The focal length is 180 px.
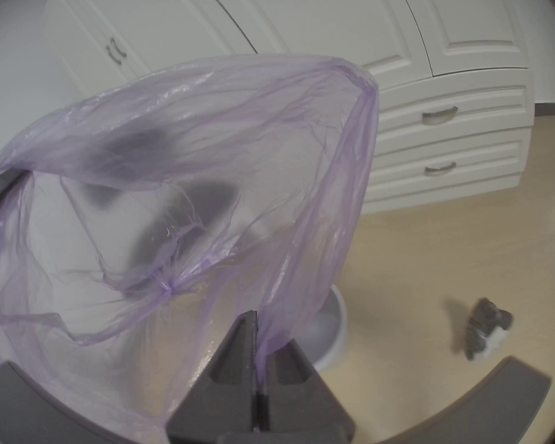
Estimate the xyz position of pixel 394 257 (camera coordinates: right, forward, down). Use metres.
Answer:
(0.384, 0.546, 0.115)

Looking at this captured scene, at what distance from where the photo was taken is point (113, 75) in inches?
16.09

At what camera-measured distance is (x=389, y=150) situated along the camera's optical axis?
488 millimetres

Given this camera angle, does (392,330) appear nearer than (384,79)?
No

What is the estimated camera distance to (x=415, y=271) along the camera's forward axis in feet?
1.57

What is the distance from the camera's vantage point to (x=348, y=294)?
542mm

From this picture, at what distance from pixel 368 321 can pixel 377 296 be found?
0.08m

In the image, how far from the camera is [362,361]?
390 mm

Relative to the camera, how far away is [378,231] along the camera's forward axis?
638mm

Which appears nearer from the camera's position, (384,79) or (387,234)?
(384,79)

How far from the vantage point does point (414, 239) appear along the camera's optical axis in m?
0.54

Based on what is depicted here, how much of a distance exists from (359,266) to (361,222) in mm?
198

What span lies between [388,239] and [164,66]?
95.4cm

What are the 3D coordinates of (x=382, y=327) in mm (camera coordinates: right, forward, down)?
(294, 427, 284)

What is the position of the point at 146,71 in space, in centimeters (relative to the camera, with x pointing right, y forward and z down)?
(-43.4, 41.0, -52.5)

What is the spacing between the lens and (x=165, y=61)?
1.274ft

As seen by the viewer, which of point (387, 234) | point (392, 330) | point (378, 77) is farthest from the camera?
point (387, 234)

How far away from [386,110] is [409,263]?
17.60 inches

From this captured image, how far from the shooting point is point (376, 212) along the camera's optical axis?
0.70 metres

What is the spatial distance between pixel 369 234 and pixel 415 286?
0.820ft

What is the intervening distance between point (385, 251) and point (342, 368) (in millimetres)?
383

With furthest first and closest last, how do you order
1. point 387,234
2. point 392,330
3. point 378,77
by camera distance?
point 387,234
point 392,330
point 378,77
